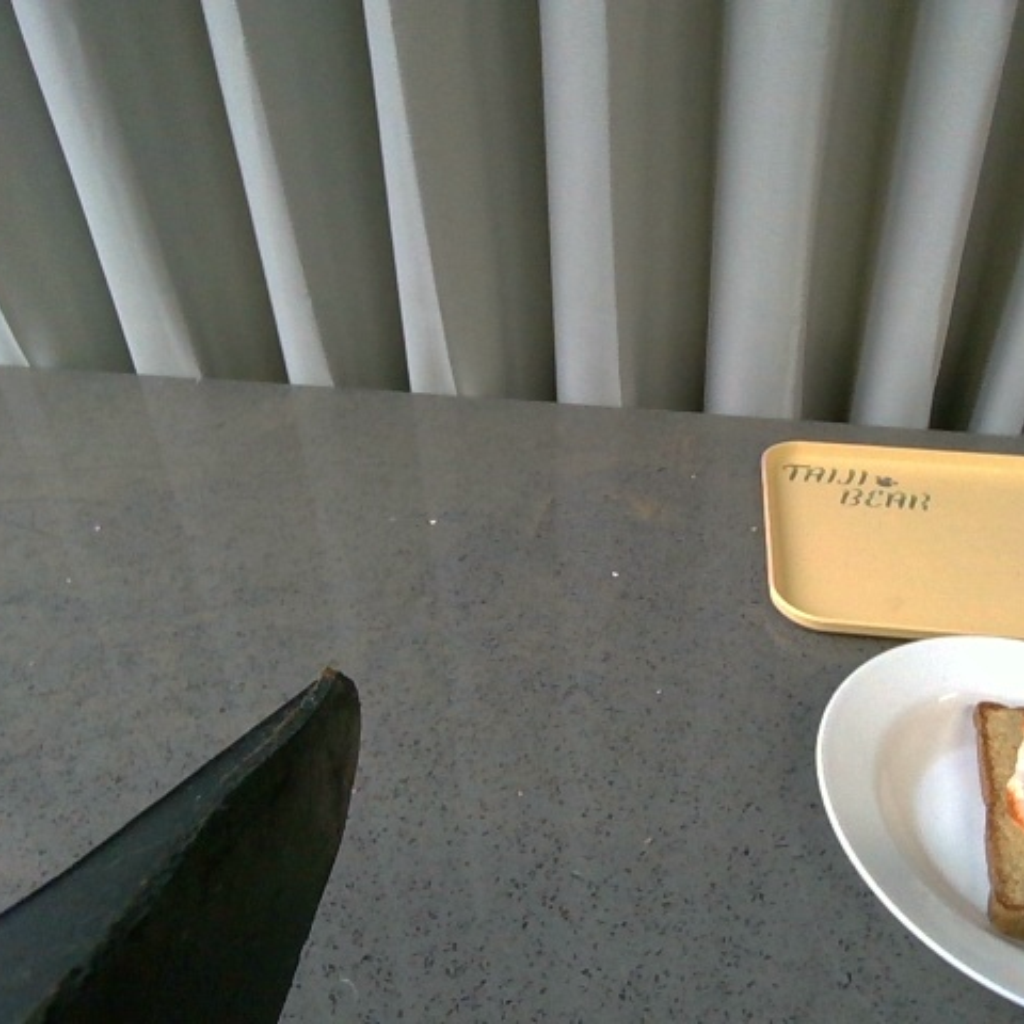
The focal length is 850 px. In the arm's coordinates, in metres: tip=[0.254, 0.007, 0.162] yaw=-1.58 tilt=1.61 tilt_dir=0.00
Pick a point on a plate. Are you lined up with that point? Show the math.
Plate: pixel (897, 734)
Going straight down, the gripper lands: below the picture
Offset right in the picture ~ 0.129 m
Offset up in the picture ~ 0.229 m
Picture right, in the arm's axes = (cos(yaw), sin(yaw)) = (cos(-1.58), sin(-1.58)) = (-0.009, -1.000)
Picture up, in the arm's axes = (-sin(yaw), cos(yaw)) = (1.000, -0.009)
Move = offset right * picture right + offset up * picture up = 0.129 * (-0.009, -1.000) + 0.229 * (1.000, -0.009) = (0.228, -0.131) m
Goal = tip + move = (0.254, 0.007) + (0.228, -0.131) = (0.482, -0.124) m
Distance to move = sqrt(0.228**2 + (-0.131)**2) = 0.263 m
Lined up (within 0.02 m)? 0.263 >= 0.02, so no
